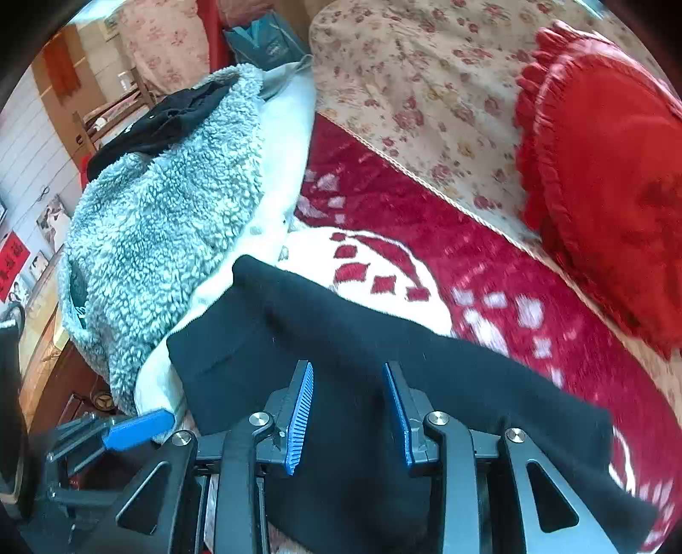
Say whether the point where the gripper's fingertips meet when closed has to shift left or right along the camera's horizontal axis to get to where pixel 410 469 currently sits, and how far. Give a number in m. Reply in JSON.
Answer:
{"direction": "right", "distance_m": 0.019}

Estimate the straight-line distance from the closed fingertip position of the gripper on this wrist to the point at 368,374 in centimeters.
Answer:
1.4

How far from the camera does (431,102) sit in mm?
306

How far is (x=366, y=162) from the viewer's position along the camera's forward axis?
0.295 m

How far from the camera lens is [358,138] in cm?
31.0

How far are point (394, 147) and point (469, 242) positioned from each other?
0.764ft

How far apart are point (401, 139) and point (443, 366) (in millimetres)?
381

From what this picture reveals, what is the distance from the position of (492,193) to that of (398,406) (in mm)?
351

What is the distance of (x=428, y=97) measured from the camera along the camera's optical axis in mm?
306

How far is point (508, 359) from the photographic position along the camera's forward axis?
0.128 meters

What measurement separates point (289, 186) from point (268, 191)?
2.4 cm

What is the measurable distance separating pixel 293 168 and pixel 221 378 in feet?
0.767

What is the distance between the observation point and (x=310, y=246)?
0.867 feet

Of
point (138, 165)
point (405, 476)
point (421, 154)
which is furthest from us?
point (421, 154)

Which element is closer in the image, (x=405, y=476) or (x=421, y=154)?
(x=405, y=476)

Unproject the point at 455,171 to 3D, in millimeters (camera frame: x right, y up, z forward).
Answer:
(167, 194, 331)

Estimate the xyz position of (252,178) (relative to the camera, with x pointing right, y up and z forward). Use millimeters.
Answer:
(-93, 127, 239)

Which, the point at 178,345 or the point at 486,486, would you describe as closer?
the point at 486,486

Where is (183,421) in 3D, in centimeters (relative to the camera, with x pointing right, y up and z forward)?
(-13.5, -10.2, 17.6)

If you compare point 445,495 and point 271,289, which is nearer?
point 445,495

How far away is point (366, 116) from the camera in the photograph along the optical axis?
35.5 cm

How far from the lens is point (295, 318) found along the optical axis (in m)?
0.167

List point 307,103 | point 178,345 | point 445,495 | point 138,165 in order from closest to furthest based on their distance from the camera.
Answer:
point 445,495 → point 178,345 → point 138,165 → point 307,103

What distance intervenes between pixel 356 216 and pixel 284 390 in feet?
0.751

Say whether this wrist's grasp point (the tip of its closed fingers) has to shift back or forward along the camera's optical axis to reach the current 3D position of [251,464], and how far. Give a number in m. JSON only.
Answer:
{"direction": "back", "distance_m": 0.072}

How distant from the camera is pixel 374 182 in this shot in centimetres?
28.9

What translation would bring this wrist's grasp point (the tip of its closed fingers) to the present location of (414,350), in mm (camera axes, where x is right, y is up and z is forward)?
(39, 9, 11)
